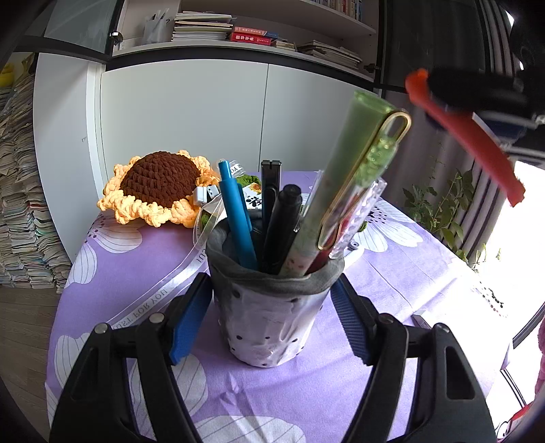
Checking pixel (335, 345) against pixel (360, 322), the one with less depth is pixel (360, 322).
As the crow flies, pixel (430, 239) to pixel (373, 241) is 14.7 centimetres.
The distance between the lens and pixel (129, 287) is 17.0 centimetres.
The difference in camera distance, pixel (430, 239) minus pixel (153, 242), is 7.6 centimetres.
Measured point to point, pixel (360, 322) and pixel (129, 287) are 21.0 centimetres apart.
